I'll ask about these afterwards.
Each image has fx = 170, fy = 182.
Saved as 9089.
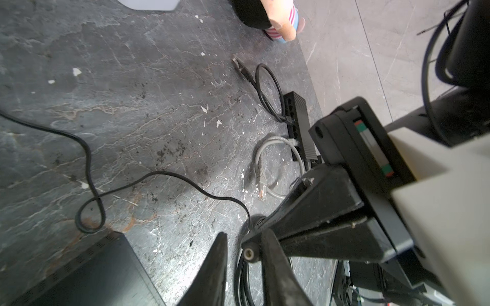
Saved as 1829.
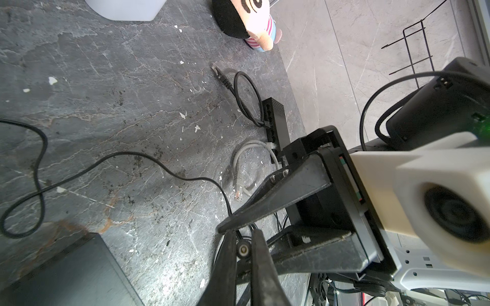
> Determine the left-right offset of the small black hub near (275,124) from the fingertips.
right 7.3 cm
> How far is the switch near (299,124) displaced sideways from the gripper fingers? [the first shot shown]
right 11.8 cm
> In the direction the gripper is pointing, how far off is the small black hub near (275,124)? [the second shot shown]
29.2 cm
